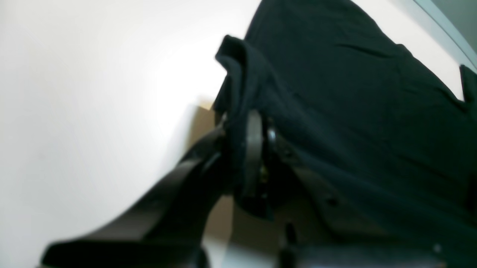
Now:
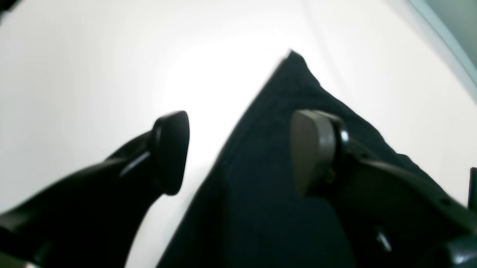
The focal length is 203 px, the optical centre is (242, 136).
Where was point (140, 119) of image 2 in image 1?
[104, 115]
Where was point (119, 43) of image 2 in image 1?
[74, 39]
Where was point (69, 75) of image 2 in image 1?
[24, 77]
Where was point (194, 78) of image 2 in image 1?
[159, 68]
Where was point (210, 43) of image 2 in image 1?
[173, 30]
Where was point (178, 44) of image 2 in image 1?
[139, 35]
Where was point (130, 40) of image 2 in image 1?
[87, 35]
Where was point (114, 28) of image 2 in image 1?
[69, 24]
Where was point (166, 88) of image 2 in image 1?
[129, 81]
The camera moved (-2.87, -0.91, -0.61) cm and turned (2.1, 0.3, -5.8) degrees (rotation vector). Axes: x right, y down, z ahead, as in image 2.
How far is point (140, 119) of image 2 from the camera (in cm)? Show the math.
In image 1: (104, 115)
Lens distortion: small
Without the rotation = (104, 115) rotated by (-2.1, -0.3, 5.8) degrees = (106, 109)
Shift in x = 106 − 140 = -34 px
Pixels from centre = 106 − 242 = -136 px
Depth = (focal length × move right − pixels from centre × move ahead) / shift = (203 × (-2.87) − (-136) × (-0.61)) / (-34) = (-582.61 − 82.96) / (-34) = -665.57 / (-34) = 19.6 cm
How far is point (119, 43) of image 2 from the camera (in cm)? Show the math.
In image 1: (74, 39)
Lens distortion: small
Without the rotation = (74, 39) rotated by (-2.1, -0.3, 5.8) degrees = (85, 31)
Shift in x = 85 − 119 = -34 px
Pixels from centre = 85 − 242 = -157 px
Depth = (focal length × move right − pixels from centre × move ahead) / shift = (203 × (-2.87) − (-157) × (-0.61)) / (-34) = (-582.61 − 95.77) / (-34) = -678.38 / (-34) = 20.0 cm
